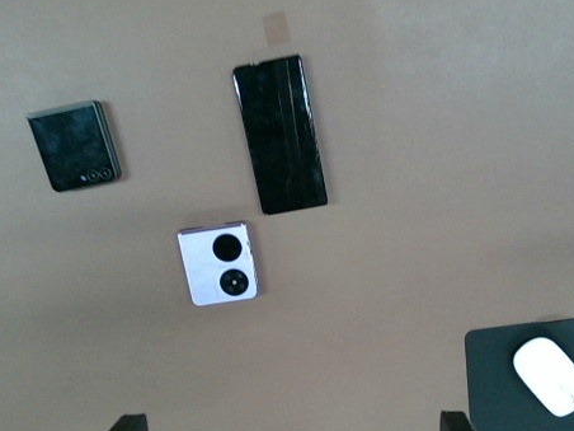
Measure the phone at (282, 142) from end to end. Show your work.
Physical span ≈ 15.4 cm
Edges: (265, 61), (296, 209)
Apparent span = √((296 - 265)² + (209 - 61)²) = 151 px
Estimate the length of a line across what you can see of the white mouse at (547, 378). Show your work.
Physical span ≈ 5.8 cm
Edges: (533, 391), (571, 359)
Apparent span = √((571 - 533)² + (391 - 359)²) = 50 px
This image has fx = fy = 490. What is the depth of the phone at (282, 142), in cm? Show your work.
Depth = focal length × physical span / apparent span = 490 × 15.4 / 151 = 50.0 cm
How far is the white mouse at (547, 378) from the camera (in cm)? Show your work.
Depth = focal length × physical span / apparent span = 490 × 5.8 / 50 = 56.8 cm
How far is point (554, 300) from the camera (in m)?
0.571
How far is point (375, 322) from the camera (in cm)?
57.3
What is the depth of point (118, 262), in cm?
55.1
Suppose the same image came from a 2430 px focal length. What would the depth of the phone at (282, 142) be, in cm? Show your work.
Depth = focal length × physical span / apparent span = 2430 × 15.4 / 151 = 247.8 cm
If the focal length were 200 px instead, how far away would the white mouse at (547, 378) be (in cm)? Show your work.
Depth = focal length × physical span / apparent span = 200 × 5.8 / 50 = 23.2 cm
